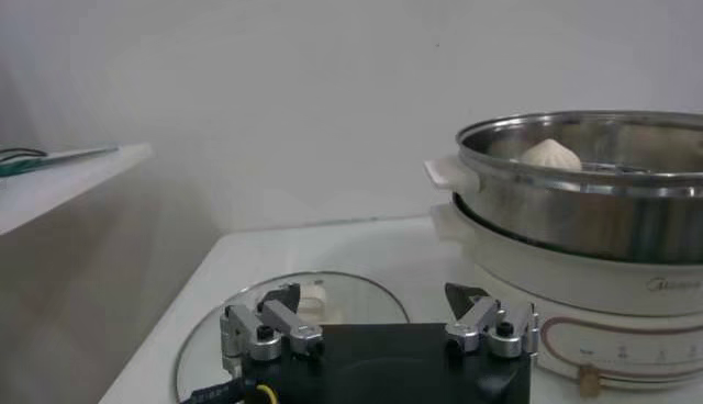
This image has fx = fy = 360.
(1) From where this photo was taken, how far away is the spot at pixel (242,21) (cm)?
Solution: 61.4 centimetres
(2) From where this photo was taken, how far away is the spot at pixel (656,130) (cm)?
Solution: 45.4 centimetres
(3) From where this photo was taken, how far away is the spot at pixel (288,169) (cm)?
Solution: 71.7 centimetres
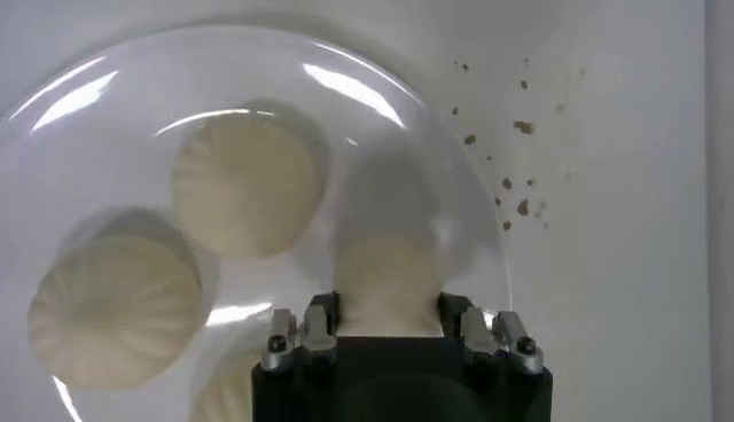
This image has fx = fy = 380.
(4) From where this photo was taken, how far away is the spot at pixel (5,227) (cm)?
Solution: 19.9 centimetres
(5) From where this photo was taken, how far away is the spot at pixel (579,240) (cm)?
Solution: 25.7 centimetres
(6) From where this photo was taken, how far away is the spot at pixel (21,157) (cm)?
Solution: 19.8 centimetres
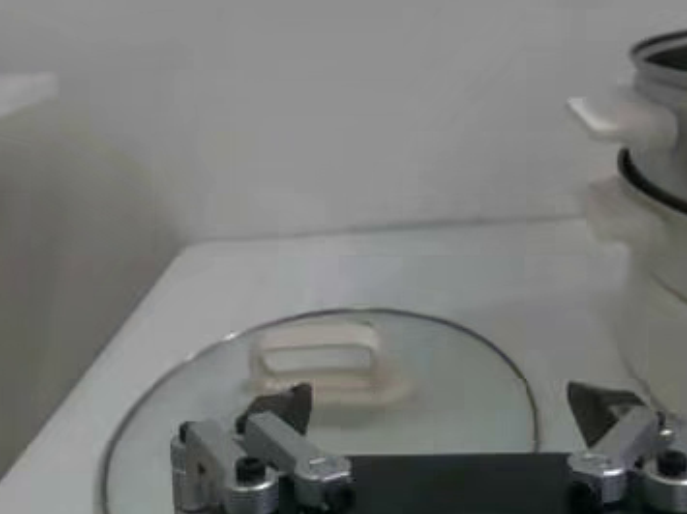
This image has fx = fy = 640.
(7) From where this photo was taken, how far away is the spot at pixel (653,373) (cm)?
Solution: 39.6 centimetres
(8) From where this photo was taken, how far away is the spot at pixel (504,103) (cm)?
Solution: 66.8 centimetres
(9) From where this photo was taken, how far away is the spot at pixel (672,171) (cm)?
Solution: 33.7 centimetres
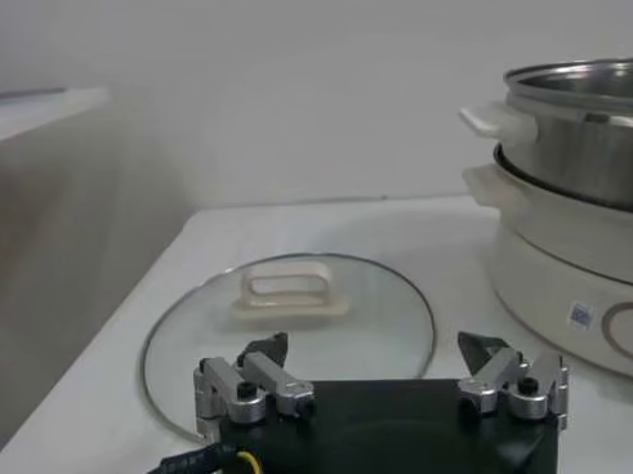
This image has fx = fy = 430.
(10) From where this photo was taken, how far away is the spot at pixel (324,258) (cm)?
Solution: 55.6 centimetres
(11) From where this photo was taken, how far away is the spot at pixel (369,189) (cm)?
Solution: 71.7 centimetres
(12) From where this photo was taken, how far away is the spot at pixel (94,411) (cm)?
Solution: 36.2 centimetres
